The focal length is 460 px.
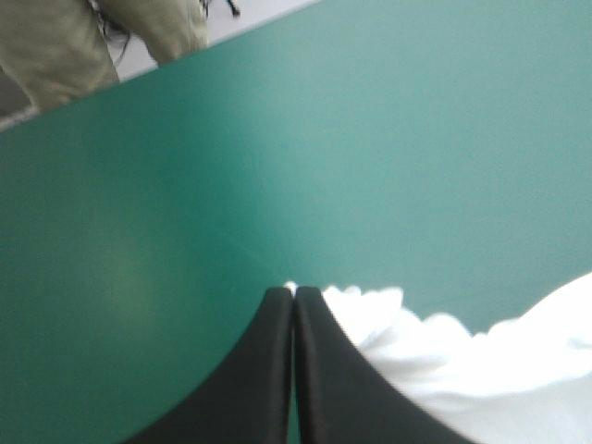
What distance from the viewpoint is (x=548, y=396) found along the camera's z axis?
308mm

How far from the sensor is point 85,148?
1.645ft

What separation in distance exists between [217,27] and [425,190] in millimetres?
1527

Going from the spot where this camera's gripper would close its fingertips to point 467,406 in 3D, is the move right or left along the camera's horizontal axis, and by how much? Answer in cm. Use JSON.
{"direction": "right", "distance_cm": 11.7}

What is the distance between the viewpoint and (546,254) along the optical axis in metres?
0.353

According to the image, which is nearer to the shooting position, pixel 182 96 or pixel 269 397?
pixel 269 397

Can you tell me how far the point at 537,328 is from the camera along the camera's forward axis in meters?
0.329

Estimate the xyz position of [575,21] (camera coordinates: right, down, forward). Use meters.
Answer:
(0.278, -0.174, 0.453)

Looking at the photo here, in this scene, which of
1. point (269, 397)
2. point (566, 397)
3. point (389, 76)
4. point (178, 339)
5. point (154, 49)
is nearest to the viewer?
point (269, 397)

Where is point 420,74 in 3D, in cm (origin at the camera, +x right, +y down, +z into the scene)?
(12.8, -12.5, 46.0)

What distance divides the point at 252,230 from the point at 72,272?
0.174 m

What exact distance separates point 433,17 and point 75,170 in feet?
1.362

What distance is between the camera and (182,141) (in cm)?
47.9

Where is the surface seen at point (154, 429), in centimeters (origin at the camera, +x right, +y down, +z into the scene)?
(-1.8, 3.1, 6.1)

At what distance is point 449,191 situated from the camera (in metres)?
0.394

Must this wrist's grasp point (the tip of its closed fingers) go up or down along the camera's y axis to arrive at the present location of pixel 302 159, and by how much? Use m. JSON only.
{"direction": "up", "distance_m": 0.070}

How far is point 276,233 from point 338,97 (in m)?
0.159

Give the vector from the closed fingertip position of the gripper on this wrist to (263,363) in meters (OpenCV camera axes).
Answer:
(-0.007, -0.003, -0.039)

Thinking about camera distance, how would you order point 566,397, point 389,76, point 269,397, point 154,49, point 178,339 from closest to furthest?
1. point 269,397
2. point 566,397
3. point 178,339
4. point 389,76
5. point 154,49

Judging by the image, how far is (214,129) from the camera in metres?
0.479

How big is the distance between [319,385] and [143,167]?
43.3 centimetres

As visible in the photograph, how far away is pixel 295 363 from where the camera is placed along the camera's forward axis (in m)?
0.102

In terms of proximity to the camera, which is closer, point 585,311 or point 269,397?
point 269,397

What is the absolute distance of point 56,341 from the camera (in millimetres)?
400

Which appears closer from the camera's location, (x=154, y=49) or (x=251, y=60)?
(x=251, y=60)

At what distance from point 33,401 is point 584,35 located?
0.592 meters

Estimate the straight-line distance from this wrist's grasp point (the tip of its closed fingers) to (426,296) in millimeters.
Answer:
261
